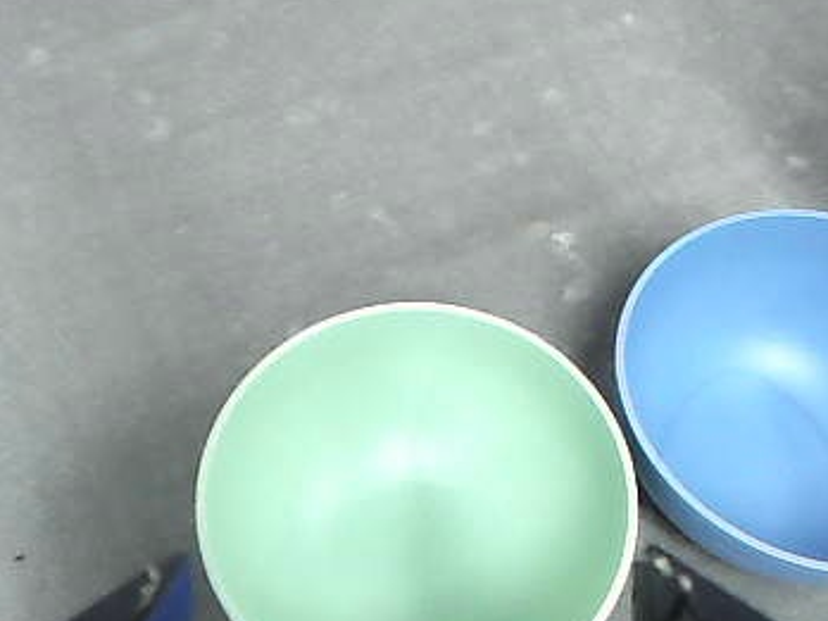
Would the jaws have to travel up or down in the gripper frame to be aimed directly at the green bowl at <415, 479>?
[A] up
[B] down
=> B
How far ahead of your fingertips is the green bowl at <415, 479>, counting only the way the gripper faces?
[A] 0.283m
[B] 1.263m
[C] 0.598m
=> A
